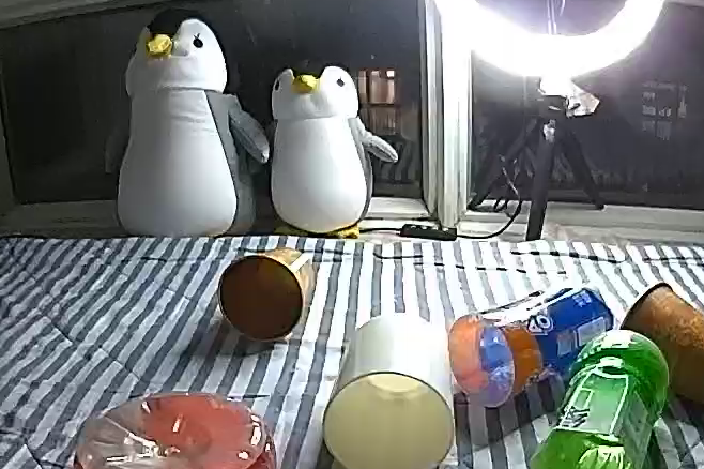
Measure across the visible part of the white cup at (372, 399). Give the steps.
Physical span ≈ 7.0 cm
Endpoints: (328, 401), (452, 397)
Span in the image = √((452 − 328)² + (401 − 397)²) = 124 px
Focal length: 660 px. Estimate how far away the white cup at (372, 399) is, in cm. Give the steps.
Depth = focal length × physical span ÷ span in the image = 660 × 7.0 ÷ 124 = 37.3 cm
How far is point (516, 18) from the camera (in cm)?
72.6
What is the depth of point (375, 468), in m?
0.382
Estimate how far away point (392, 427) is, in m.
0.370
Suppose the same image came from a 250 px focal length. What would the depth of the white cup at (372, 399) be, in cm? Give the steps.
Depth = focal length × physical span ÷ span in the image = 250 × 7.0 ÷ 124 = 14.1 cm
